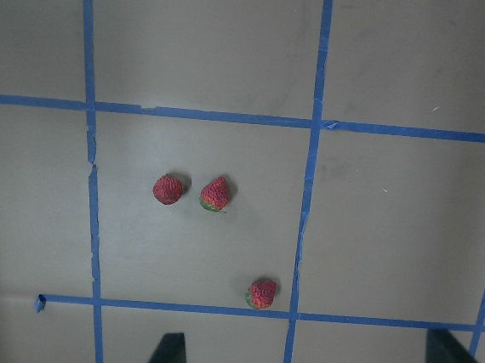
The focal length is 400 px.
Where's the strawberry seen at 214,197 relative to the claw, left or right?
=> Going by the photo, left.
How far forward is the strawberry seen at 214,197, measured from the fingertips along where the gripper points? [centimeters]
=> Looks like 26.7 cm.
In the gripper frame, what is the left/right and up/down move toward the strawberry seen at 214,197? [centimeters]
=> Move 7.8 cm left and 3.1 cm up.
